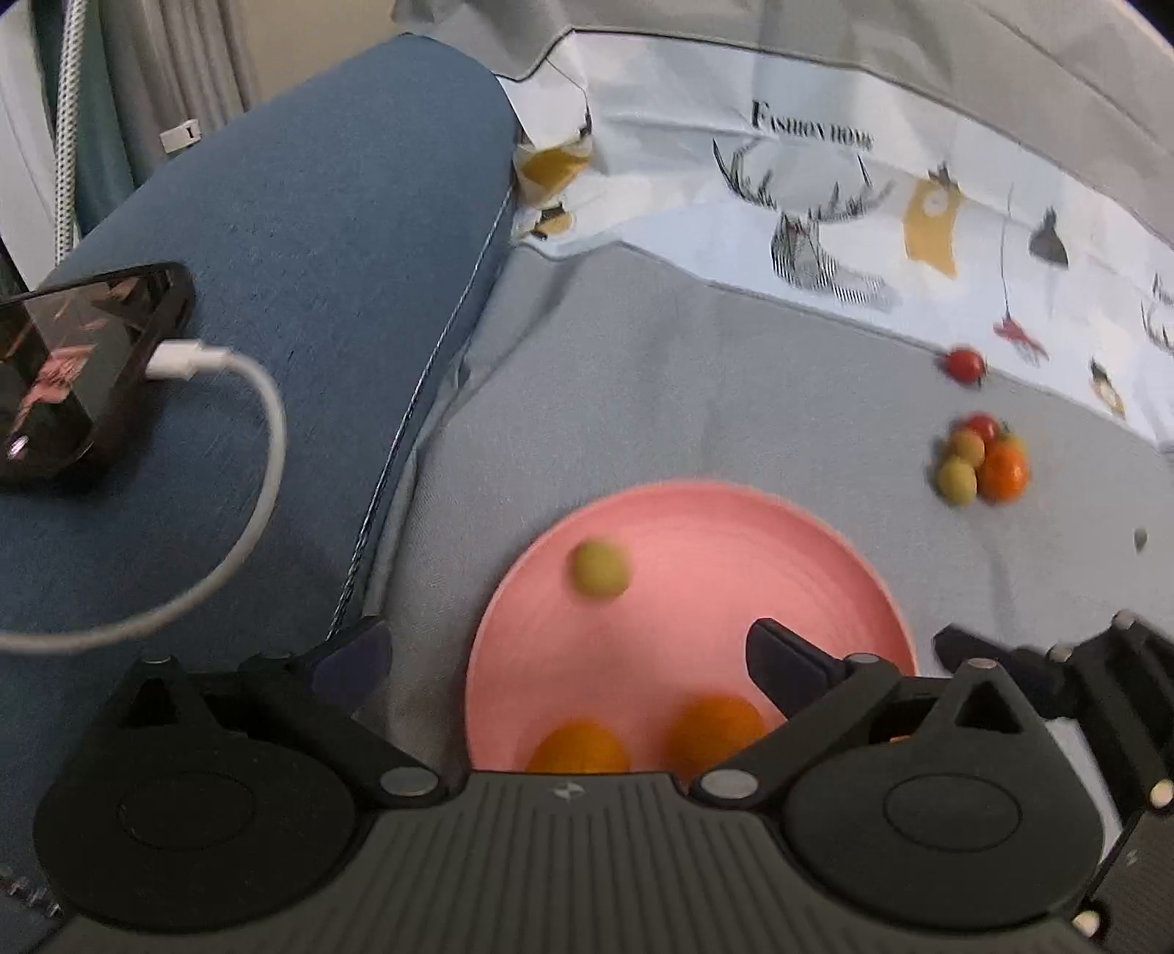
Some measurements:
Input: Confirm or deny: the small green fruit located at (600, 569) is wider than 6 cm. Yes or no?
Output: no
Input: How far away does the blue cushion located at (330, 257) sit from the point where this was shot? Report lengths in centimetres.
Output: approximately 18.9 cm
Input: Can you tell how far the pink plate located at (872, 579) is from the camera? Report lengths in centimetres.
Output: approximately 23.0 cm
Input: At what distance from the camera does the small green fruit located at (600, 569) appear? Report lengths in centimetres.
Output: approximately 23.4 cm
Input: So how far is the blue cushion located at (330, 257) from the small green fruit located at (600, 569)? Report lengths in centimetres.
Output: approximately 17.3 cm
